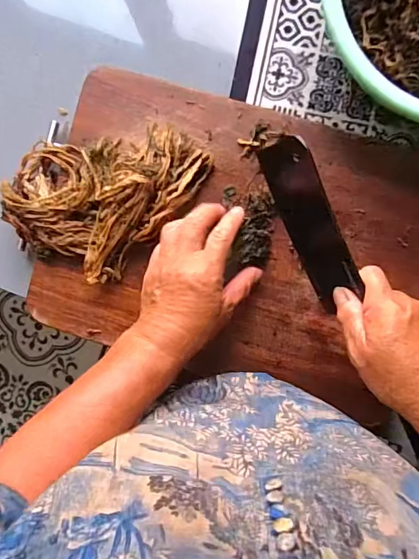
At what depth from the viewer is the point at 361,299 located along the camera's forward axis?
349 millimetres

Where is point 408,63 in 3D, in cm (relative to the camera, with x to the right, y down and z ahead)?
(18.5, -20.1, 41.1)

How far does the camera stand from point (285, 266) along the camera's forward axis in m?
0.441

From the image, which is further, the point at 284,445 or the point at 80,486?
the point at 284,445

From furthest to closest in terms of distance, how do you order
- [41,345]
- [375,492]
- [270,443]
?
[41,345], [270,443], [375,492]

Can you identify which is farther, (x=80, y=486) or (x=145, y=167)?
(x=145, y=167)

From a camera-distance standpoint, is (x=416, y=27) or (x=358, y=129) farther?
(x=358, y=129)

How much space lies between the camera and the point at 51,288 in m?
0.465

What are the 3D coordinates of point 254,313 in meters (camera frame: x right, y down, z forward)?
(0.046, 0.036, 0.453)

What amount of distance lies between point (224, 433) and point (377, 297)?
0.152 metres

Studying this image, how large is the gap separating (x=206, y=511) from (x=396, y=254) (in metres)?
0.308

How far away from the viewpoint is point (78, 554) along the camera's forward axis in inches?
8.56

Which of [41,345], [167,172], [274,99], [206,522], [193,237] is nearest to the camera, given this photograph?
[206,522]

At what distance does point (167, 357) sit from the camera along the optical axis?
0.357 meters

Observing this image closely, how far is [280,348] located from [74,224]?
24.3 cm

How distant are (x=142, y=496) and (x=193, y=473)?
38 mm

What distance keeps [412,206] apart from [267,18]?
0.814 ft

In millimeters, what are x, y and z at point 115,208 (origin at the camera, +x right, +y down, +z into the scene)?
(-91, -68, 420)

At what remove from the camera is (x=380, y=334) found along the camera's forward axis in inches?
12.52

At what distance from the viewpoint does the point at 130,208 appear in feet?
1.384

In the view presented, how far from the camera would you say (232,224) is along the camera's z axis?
0.391 m

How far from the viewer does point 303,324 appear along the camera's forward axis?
44.2cm

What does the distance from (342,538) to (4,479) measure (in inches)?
8.57
